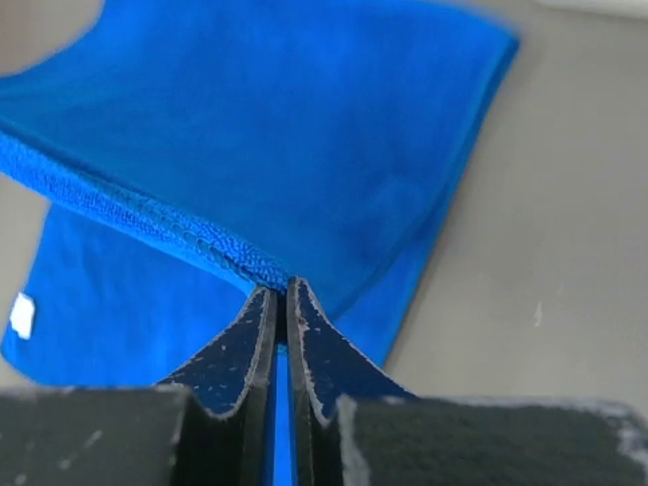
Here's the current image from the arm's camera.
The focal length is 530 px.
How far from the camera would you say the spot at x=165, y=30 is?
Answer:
Approx. 363mm.
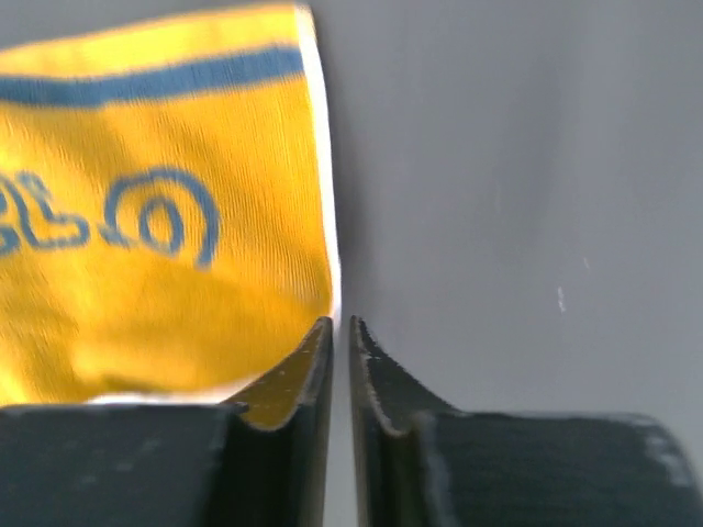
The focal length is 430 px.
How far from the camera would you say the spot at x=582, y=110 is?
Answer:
Approx. 155mm.
